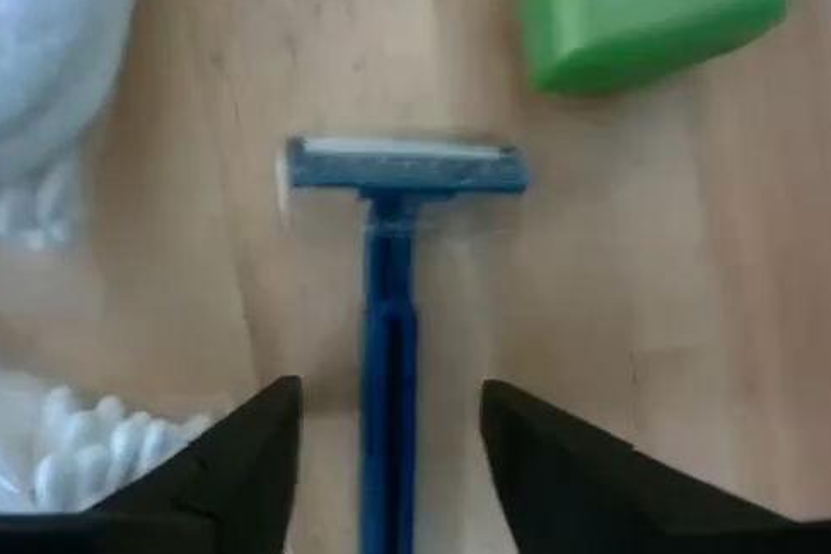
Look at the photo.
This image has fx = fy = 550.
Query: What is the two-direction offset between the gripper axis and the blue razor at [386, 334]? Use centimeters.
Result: 0.2 centimetres to the left, then 1.4 centimetres up
